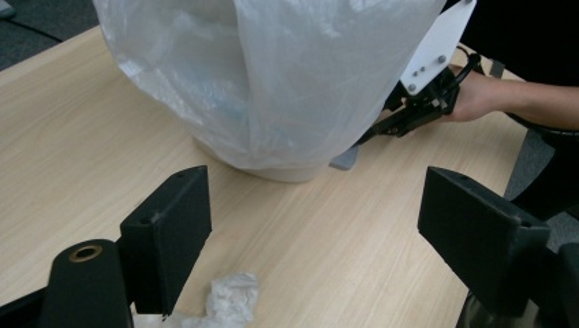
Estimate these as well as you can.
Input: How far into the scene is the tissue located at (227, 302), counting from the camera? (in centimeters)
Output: Depth: 27.2 centimeters.
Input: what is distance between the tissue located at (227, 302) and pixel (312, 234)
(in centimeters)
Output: 11.4 centimeters or so.
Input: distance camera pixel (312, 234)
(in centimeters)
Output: Maybe 33.3 centimeters.
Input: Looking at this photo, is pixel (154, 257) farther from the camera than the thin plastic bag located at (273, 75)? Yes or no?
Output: No.
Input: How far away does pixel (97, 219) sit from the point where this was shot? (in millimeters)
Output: 302 millimeters or so.
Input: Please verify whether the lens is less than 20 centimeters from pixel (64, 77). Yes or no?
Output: No.
